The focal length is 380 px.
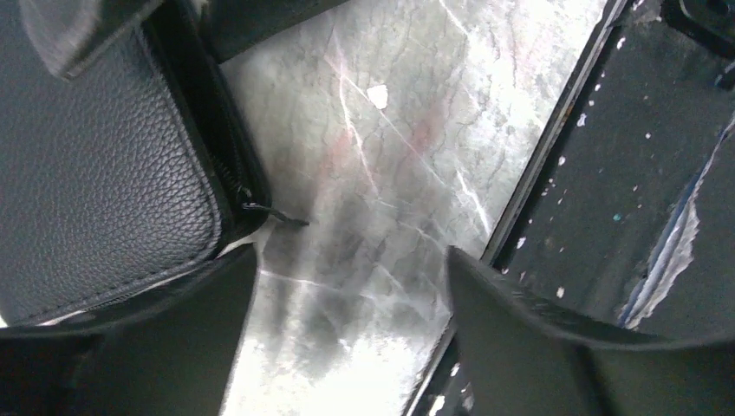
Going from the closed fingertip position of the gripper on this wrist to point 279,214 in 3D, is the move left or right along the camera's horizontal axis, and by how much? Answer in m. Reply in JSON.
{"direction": "left", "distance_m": 0.031}

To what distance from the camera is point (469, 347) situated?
0.396ft

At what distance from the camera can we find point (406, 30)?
0.525 feet

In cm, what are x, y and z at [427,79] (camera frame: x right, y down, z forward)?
(2.6, -5.7, 16.1)

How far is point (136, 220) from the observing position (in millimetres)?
125

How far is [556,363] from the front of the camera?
2.61 inches

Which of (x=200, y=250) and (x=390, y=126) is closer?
(x=200, y=250)

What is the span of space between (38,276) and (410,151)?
14.7 cm

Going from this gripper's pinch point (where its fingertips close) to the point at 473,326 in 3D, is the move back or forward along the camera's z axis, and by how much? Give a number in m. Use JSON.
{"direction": "back", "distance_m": 0.033}

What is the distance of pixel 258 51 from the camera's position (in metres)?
0.156

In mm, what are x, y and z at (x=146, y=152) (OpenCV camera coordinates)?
(-73, -19, 123)

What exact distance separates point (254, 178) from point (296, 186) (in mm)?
18

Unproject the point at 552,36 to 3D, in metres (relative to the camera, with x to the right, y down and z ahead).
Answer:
(0.082, -0.077, 0.164)

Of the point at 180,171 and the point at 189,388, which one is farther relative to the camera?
the point at 180,171

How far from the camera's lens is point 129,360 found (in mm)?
71

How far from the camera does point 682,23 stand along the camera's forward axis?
0.164 meters

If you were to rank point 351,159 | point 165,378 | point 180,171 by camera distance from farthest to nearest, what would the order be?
point 351,159
point 180,171
point 165,378

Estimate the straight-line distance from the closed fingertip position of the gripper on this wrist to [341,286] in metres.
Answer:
0.022

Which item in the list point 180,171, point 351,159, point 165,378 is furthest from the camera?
point 351,159

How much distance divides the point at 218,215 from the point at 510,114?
127 millimetres

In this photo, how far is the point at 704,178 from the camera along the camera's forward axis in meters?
0.168

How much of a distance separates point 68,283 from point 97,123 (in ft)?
0.186

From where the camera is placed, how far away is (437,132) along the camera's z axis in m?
0.163

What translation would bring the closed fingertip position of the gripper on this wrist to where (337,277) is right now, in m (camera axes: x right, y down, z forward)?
(-0.006, 0.012, 0.014)

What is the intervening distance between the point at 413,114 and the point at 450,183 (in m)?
0.034

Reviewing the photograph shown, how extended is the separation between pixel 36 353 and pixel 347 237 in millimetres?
118
